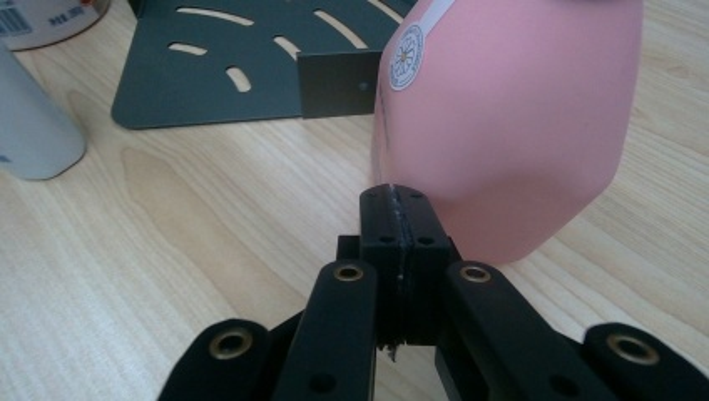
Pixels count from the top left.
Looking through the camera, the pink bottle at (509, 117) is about 8 cm away.
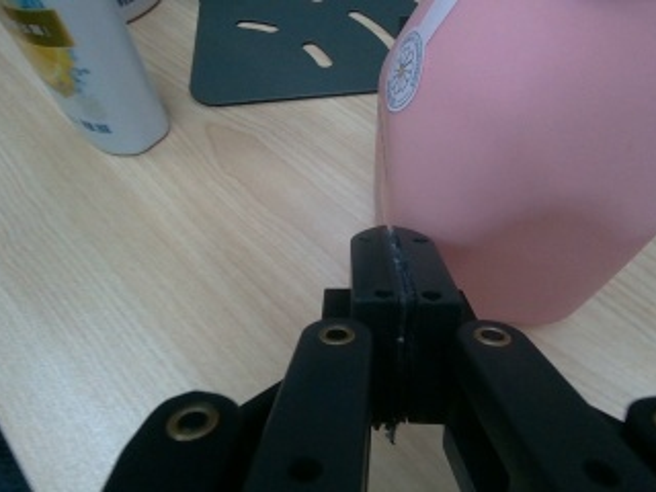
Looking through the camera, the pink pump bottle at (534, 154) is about 10 cm away.
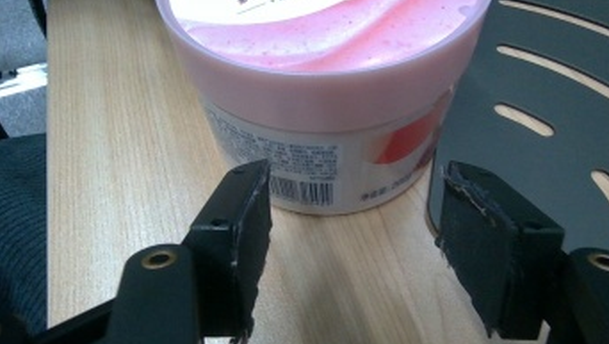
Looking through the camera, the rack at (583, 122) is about 16 cm away.
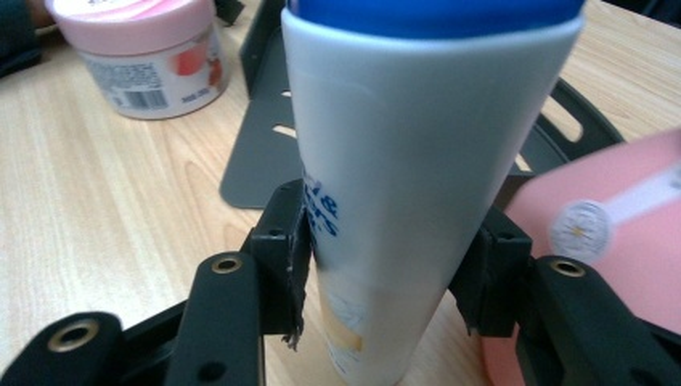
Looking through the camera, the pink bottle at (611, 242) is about 9 cm away.
